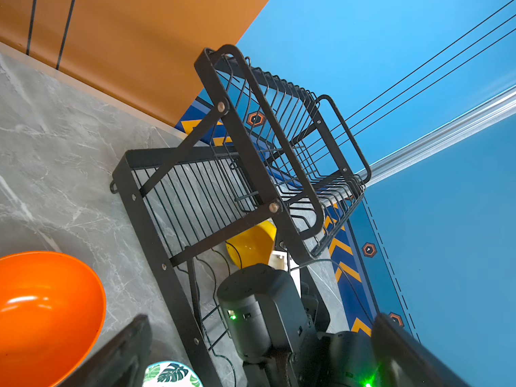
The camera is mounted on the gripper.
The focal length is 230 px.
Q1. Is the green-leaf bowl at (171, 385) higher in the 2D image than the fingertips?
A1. no

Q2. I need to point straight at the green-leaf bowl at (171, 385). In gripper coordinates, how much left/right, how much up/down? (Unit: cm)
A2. left: 11.1cm / down: 22.3cm

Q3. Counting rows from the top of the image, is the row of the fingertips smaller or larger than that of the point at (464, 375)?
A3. smaller

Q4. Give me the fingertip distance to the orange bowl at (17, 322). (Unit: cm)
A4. 27.6cm

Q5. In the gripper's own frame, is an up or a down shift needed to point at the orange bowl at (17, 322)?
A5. down

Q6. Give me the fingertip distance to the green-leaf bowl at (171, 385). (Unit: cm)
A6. 26.4cm

